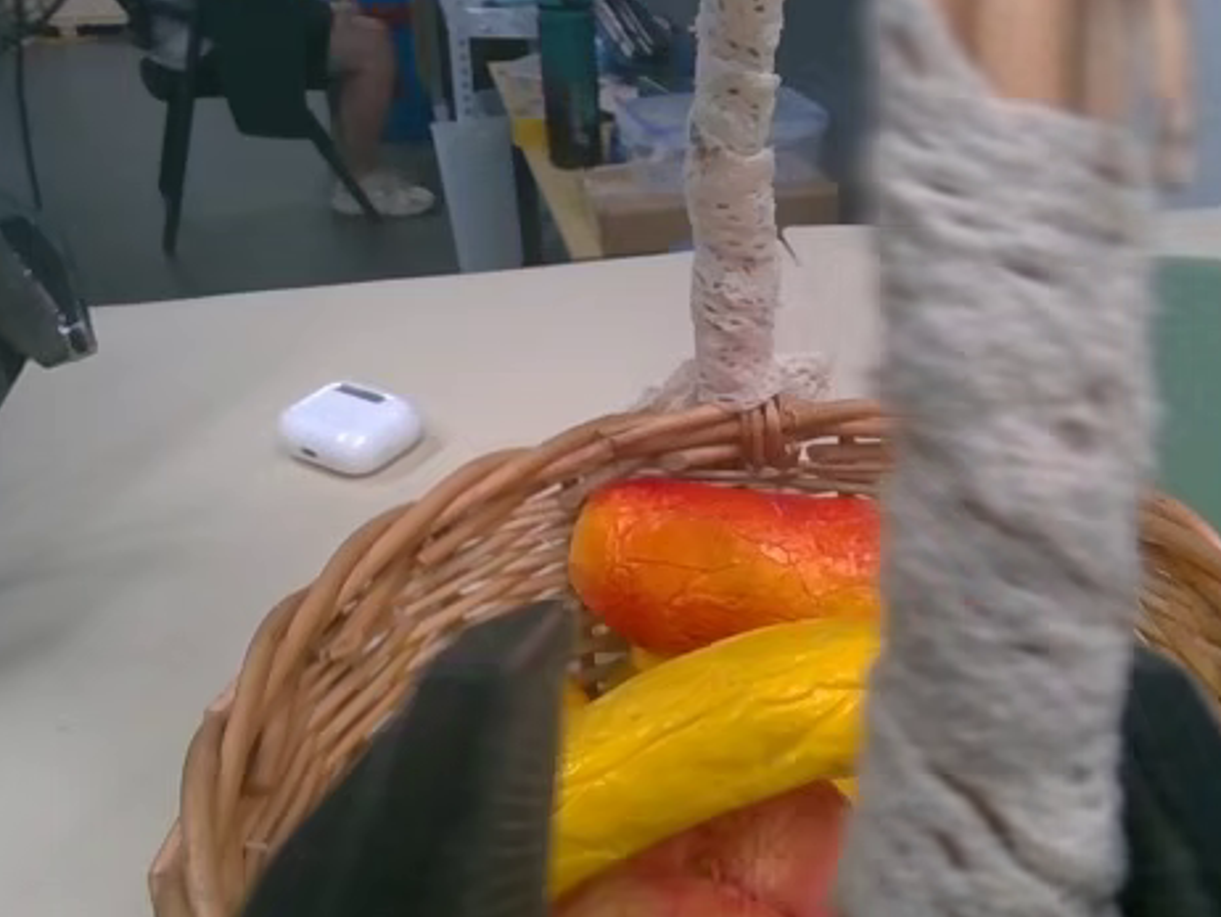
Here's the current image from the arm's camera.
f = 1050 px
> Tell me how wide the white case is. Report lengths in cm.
6
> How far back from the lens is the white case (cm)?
43
